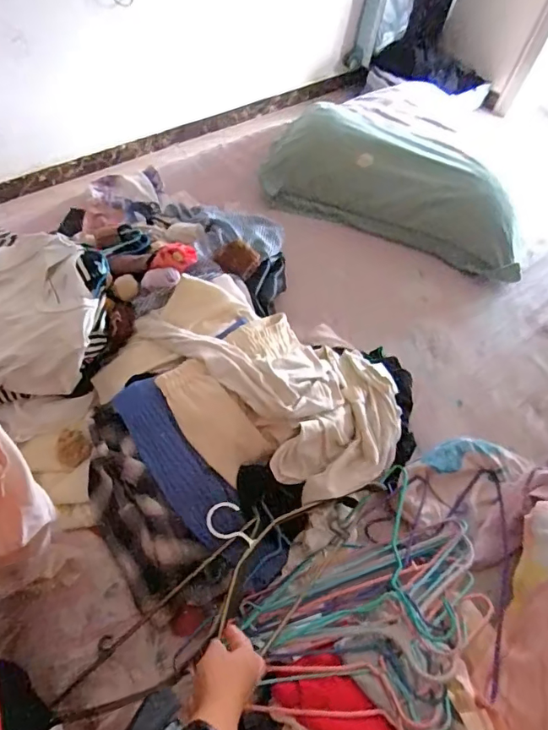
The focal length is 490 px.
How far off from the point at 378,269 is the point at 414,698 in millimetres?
911

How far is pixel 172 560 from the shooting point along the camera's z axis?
2.446 feet

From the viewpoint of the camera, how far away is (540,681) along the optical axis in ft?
2.07

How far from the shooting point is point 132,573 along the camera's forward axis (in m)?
0.76

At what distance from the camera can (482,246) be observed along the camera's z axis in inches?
47.30

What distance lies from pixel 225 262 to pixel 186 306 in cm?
16.4

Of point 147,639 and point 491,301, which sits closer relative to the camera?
point 147,639

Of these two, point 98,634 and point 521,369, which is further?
point 521,369

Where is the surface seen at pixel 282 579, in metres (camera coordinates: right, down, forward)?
(0.013, 0.332, 0.742)

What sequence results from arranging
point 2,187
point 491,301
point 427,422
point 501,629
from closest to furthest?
point 501,629 < point 427,422 < point 491,301 < point 2,187

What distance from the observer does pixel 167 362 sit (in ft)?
2.84

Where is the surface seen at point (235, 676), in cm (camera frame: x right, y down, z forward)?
(-4.1, 33.2, 50.3)

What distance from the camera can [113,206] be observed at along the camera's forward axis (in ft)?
3.97

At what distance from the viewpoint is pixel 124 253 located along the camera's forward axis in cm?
101.2

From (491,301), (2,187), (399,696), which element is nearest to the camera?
(399,696)

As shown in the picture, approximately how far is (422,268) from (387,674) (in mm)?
909

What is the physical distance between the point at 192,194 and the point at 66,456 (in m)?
0.83

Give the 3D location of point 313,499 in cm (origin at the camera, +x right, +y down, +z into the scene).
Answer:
(6.3, 21.5, 77.1)

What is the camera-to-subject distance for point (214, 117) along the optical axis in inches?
92.45

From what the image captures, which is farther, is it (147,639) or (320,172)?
(320,172)

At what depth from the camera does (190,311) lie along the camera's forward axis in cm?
92.2

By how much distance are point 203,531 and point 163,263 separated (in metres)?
0.52

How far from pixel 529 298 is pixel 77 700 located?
4.185 ft
